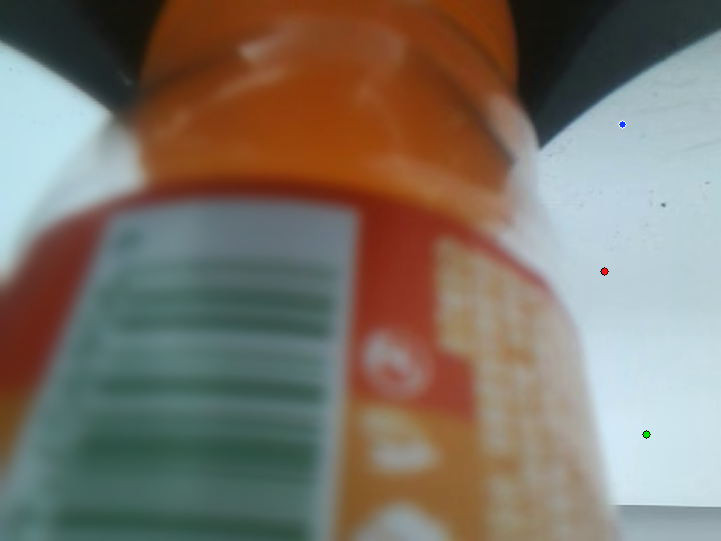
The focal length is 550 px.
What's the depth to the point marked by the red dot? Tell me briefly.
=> Its depth is about 19.3cm.
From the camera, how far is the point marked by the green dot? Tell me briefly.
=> I'd say 27.2cm.
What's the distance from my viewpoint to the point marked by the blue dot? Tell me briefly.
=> Its depth is about 14.4cm.
